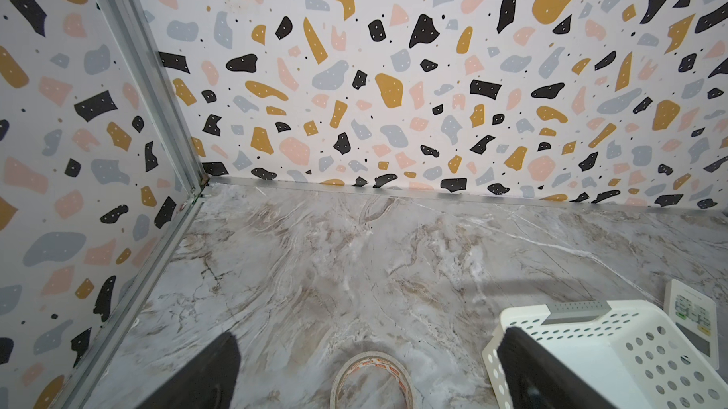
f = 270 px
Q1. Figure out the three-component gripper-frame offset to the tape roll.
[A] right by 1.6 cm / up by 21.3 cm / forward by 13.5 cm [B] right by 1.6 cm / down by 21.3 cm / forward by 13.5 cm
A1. B

